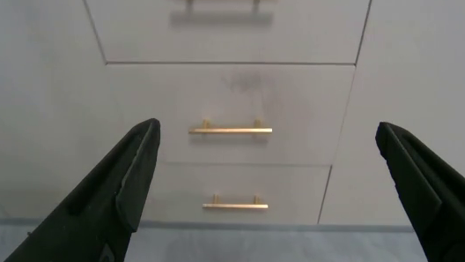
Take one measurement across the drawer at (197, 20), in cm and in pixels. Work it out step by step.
True span ≈ 37.0 cm
Endpoints: (93, 20), (364, 20)
Apparent span = 364 - 93 = 271 px
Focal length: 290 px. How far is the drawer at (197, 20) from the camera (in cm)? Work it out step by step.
Depth = focal length × true span / apparent span = 290 × 37.0 / 271 = 39.6 cm
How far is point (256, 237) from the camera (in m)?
0.774
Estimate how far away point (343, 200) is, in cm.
64.1
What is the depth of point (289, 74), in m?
0.442
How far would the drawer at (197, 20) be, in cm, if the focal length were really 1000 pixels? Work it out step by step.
Depth = focal length × true span / apparent span = 1000 × 37.0 / 271 = 136.5 cm
